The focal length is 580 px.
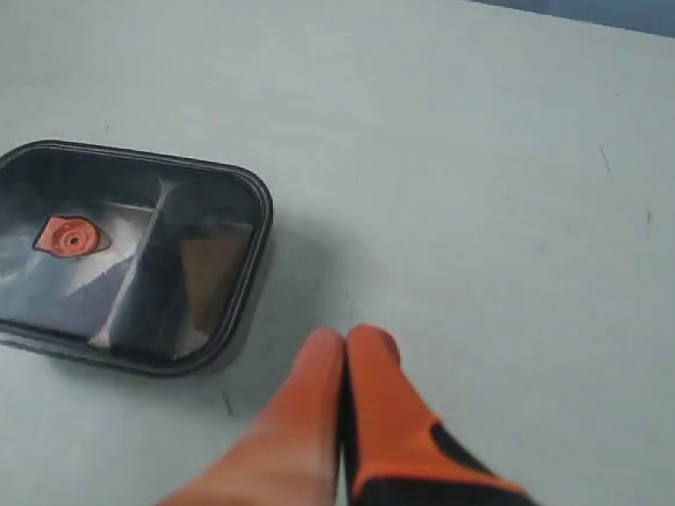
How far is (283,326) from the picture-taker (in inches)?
17.06

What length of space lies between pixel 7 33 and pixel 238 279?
431mm

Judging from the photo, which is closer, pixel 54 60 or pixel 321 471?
pixel 321 471

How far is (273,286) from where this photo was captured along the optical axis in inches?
17.59

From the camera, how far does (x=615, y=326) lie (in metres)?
0.399

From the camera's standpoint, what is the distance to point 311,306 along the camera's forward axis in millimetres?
436

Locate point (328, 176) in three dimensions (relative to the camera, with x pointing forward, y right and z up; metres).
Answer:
(0.478, -0.007, 0.064)

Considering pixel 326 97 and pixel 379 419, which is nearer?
pixel 379 419

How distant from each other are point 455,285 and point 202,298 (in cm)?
18.1

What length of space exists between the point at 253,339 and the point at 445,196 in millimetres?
185

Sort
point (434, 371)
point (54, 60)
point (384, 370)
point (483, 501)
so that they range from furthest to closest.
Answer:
point (54, 60) → point (434, 371) → point (384, 370) → point (483, 501)

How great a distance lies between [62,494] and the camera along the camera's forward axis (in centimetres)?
40.9

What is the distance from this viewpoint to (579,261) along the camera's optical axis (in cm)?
42.0

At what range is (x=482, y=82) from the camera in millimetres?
494

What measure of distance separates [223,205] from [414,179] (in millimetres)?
156

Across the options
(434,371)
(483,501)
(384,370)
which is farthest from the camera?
(434,371)

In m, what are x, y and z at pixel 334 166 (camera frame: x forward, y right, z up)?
(0.481, -0.002, 0.072)

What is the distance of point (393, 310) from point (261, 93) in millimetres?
239

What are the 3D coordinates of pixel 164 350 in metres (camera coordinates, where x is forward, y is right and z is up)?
(0.375, -0.109, -0.062)

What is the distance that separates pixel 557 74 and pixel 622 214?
14.0cm

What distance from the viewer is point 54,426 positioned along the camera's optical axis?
42.8 cm

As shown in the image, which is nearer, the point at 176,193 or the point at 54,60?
the point at 176,193

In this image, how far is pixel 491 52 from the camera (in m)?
0.505
